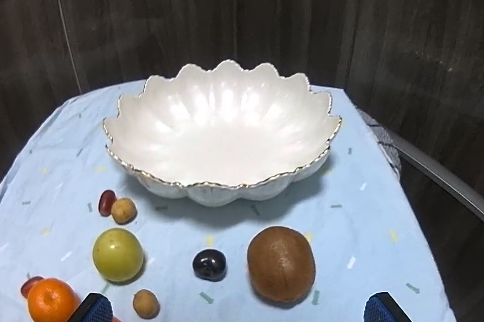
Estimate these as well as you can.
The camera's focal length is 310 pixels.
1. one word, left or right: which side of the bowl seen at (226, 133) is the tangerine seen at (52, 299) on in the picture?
left
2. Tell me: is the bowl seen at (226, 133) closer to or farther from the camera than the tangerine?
farther
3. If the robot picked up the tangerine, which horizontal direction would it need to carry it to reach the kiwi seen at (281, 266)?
right
